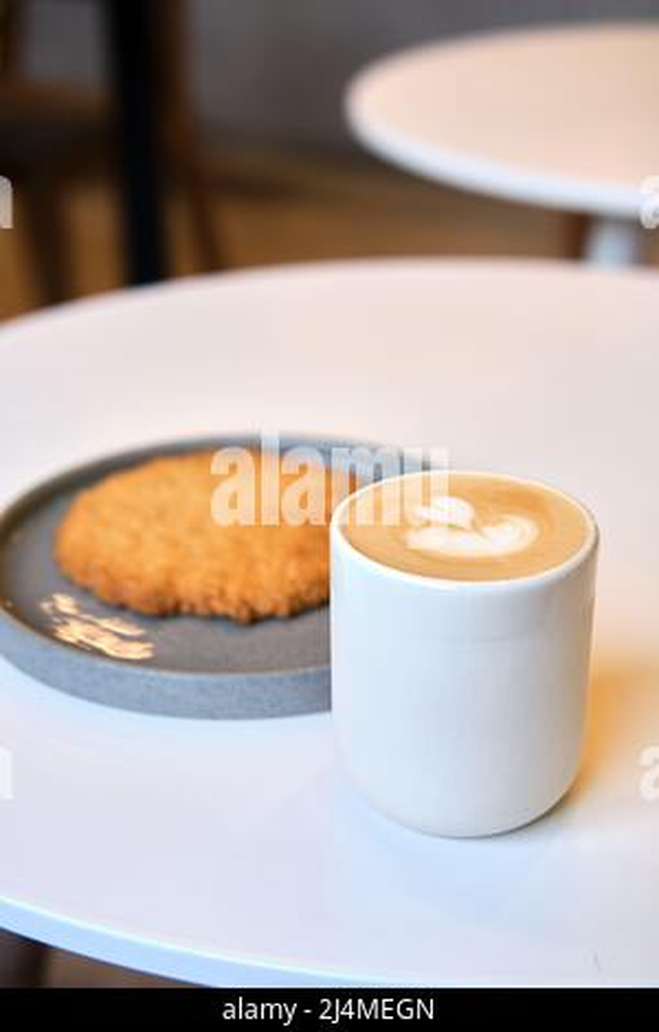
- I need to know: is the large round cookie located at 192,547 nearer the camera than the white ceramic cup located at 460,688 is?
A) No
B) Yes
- A
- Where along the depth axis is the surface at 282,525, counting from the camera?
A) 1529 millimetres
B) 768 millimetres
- B
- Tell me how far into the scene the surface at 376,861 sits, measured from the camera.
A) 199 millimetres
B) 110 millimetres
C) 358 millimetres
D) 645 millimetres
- D
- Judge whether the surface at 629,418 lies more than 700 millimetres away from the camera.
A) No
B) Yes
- B
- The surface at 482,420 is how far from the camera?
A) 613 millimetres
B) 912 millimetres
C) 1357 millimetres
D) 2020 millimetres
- B
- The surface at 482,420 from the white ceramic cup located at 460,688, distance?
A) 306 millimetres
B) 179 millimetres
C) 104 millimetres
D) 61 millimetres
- A
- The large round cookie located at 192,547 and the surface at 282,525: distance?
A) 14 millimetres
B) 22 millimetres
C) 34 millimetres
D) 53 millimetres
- C
